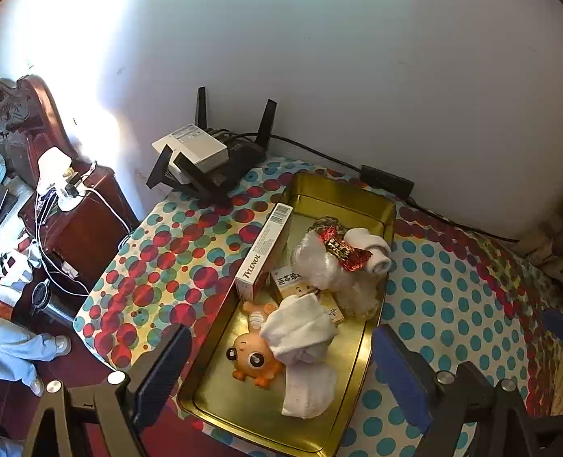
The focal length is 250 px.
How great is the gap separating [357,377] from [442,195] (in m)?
0.344

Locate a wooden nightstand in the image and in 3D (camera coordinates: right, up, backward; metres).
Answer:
(81,214), at (-0.707, 0.073, -0.679)

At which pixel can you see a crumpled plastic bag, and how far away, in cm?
[313,258], 24.6 cm

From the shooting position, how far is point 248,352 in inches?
8.07

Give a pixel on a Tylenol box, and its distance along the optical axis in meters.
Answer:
(262, 256), 0.240 meters

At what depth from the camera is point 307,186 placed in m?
0.373

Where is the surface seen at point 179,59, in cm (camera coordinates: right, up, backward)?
(-19.5, 34.0, -37.8)

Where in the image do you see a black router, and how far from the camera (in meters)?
(223, 169), 0.383 meters

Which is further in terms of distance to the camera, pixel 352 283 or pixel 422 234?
pixel 422 234

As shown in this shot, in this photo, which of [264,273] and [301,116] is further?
[301,116]

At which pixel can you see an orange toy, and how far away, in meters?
[250,360], 0.197 meters

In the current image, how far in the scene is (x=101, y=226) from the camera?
78.5 centimetres

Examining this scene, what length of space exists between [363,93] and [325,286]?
0.289 meters

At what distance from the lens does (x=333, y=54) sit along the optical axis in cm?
29.6

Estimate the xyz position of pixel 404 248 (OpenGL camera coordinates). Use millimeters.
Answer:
(185, -27, -344)

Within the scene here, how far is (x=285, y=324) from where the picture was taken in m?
0.193

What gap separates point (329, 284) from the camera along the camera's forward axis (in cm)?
24.4

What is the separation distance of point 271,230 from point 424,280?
23.3cm

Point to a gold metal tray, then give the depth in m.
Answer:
[382,214], 0.351 m

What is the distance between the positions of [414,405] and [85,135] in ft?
3.573

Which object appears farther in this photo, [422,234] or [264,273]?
[422,234]

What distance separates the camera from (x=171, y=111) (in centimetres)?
48.6

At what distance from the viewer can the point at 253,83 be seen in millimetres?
381
